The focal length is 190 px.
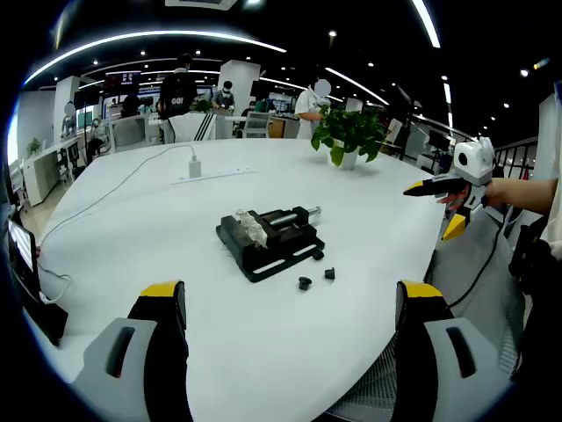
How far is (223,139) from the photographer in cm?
121.3

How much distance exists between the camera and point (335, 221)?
41.5cm

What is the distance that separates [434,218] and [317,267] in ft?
1.782

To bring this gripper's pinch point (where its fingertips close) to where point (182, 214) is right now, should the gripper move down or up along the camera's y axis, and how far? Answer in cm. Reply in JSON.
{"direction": "up", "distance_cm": 3.9}

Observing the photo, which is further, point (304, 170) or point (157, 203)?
point (304, 170)

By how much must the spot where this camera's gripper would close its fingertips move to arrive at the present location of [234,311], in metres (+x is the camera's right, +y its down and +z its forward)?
(-0.067, 0.071, 0.077)

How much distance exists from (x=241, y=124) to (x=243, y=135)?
0.600 meters

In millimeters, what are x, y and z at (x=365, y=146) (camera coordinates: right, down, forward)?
(347, -258, 744)

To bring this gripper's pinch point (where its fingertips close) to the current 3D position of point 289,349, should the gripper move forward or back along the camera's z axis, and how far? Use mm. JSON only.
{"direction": "forward", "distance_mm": 43}

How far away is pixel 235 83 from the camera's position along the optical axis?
185.73 inches

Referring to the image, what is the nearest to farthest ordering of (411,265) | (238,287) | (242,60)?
(238,287) → (411,265) → (242,60)

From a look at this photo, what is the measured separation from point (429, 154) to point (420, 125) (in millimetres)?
1518

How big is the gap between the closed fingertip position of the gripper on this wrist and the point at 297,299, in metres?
0.128

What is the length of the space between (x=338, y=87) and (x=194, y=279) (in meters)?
6.685

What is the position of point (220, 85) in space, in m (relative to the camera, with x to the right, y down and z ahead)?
(-2.057, -3.682, 4.642)

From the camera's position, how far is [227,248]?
0.290 meters

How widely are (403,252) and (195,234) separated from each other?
421 millimetres

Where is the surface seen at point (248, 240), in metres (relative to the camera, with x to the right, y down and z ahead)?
(-0.054, 0.050, 0.251)

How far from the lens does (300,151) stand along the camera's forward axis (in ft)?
3.433

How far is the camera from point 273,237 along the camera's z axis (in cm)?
26.8

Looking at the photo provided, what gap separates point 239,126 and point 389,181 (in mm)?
3640

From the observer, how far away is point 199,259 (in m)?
0.255

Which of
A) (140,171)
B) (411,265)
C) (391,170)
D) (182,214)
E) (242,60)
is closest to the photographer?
(411,265)

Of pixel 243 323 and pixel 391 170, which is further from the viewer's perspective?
pixel 391 170

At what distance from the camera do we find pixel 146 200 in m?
0.371

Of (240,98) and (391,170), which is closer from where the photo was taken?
(391,170)

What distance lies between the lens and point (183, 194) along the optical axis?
16.65 inches
